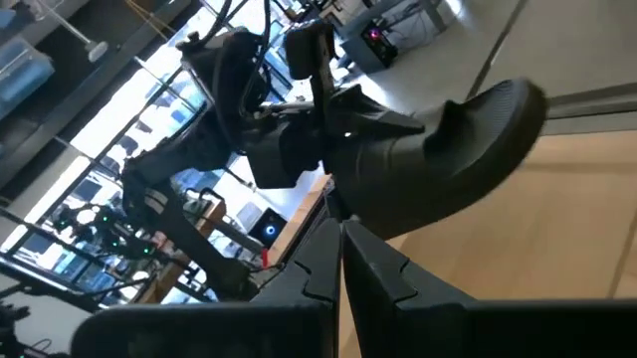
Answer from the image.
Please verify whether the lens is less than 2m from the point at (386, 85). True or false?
False
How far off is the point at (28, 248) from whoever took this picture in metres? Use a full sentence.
The distance from the camera to the point at (28, 248) comes out to 3.17m.
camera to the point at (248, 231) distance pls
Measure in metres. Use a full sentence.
The distance from the camera to the point at (248, 231) is 2.02m.
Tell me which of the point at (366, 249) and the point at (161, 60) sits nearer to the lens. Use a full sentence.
In this photo, of the point at (366, 249) and the point at (161, 60), the one closer to the camera is the point at (366, 249).
